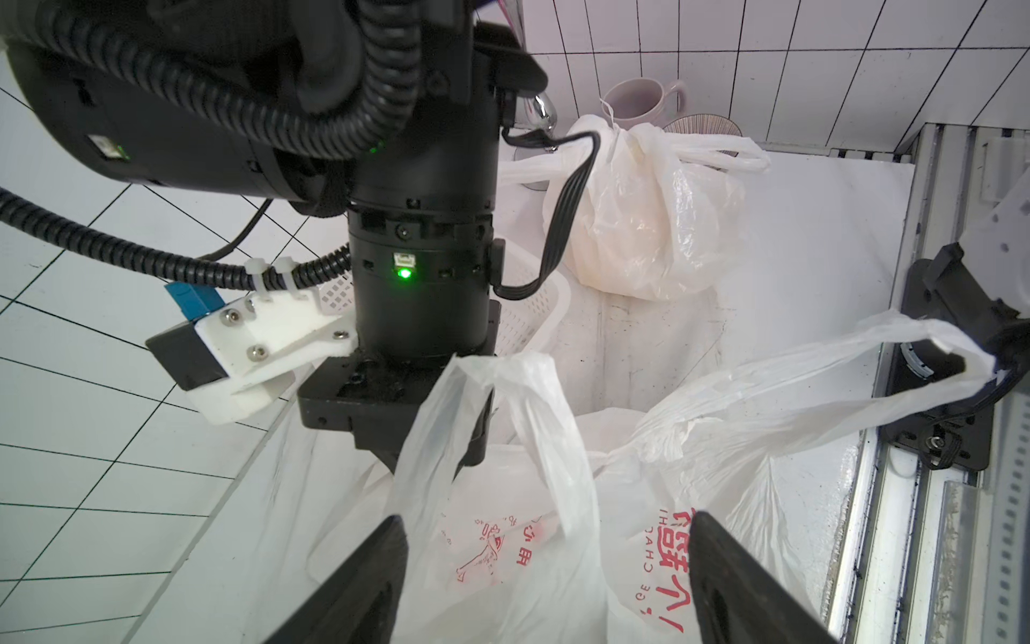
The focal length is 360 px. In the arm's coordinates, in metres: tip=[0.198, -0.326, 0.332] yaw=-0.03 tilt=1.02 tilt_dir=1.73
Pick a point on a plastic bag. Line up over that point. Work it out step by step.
Plastic bag: at (652, 226)
Going straight down, the gripper lands at: (624, 540)
Offset right in the image ≈ 0.068 m
Offset up in the image ≈ 0.258 m
Image right, in the arm's axes = (cos(yaw), sin(yaw)) = (cos(-0.03), sin(-0.03)) = (1.000, -0.030)
Image up, in the arm's axes = (-sin(yaw), cos(yaw)) = (0.030, 1.000)
Move = offset right * image right + offset up * image up = 0.068 * (1.000, -0.030) + 0.258 * (0.030, 1.000) = (0.076, 0.256) m
Target = tip + move = (0.198, -0.326) + (0.076, 0.256) = (0.274, -0.070) m
Length of the move = sqrt(0.076^2 + 0.256^2) = 0.267 m
Lined up before the move (within 0.02 m)? 0.267 >= 0.02, so no
